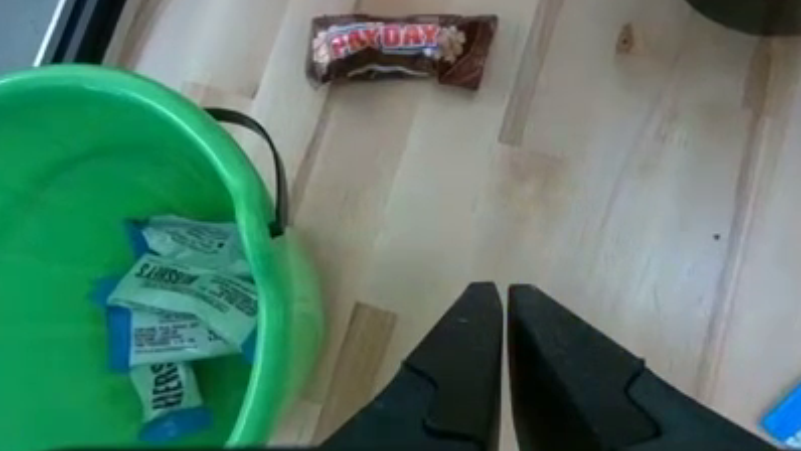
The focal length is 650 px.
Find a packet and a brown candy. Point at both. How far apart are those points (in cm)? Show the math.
Packet: pixel (178, 415), depth ≈ 30.3 cm
Brown candy: pixel (365, 47), depth ≈ 32.3 cm
Difference across the image ≈ 19.6 cm
Depth difference = 32.3 − 30.3 = 2.0 cm
Distance = √(difference across the image² + depth difference²) = √(19.6² + 2.0²) = 19.7 cm
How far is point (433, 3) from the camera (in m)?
0.346
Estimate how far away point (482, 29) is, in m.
0.327
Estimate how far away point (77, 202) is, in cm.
28.1
